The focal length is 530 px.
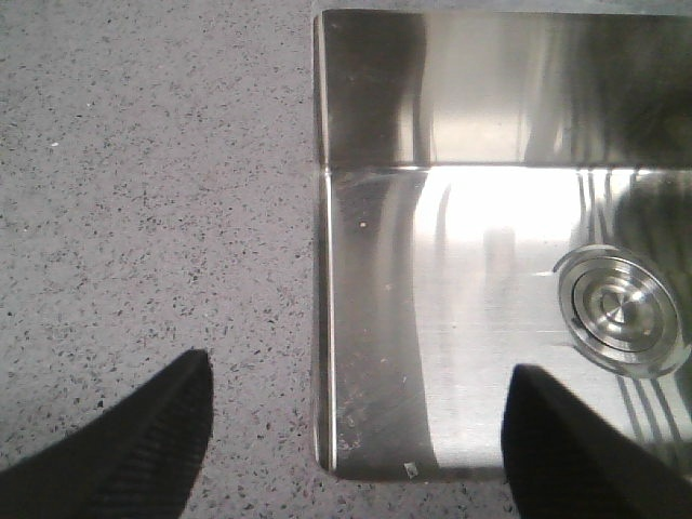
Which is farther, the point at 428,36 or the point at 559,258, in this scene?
the point at 559,258

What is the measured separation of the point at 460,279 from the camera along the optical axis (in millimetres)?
498

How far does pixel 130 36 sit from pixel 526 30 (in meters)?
0.304

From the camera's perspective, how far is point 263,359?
0.839ft

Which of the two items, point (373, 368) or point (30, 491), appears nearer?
point (30, 491)

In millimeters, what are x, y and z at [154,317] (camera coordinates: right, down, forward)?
(-89, 39, 265)

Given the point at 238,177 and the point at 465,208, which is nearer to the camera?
the point at 238,177

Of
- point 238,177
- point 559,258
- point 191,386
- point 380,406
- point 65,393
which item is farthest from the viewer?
point 559,258

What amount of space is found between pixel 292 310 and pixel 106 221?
0.115m

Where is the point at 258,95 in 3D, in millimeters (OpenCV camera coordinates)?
(-48, -92, 344)

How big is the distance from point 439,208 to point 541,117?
13.1 cm

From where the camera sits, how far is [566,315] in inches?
19.69

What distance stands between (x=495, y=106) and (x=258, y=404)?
0.380m

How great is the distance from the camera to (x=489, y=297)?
19.41 inches

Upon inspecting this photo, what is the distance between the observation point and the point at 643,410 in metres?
0.462

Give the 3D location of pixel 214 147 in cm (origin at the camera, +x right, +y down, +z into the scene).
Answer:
(-7.2, -5.5, 32.1)

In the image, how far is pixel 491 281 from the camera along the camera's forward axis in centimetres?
50.6

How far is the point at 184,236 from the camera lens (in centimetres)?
28.9

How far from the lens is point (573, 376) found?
0.468m

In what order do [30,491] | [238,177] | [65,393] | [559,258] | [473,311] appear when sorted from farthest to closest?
[559,258], [473,311], [238,177], [65,393], [30,491]

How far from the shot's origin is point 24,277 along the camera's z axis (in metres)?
0.273

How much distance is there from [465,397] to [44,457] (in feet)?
1.342

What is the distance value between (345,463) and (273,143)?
0.256 meters
